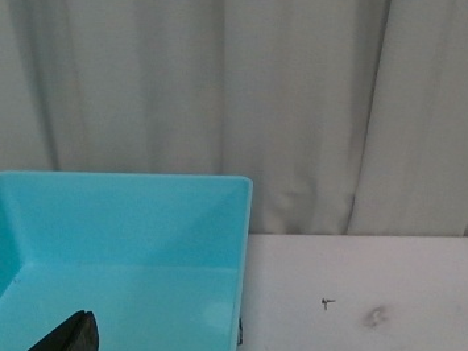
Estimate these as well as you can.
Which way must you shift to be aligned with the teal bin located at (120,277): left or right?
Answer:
left
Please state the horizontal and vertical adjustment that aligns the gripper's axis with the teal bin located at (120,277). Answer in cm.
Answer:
left: 13.6 cm, down: 24.5 cm
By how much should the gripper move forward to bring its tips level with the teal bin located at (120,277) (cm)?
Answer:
32.7 cm
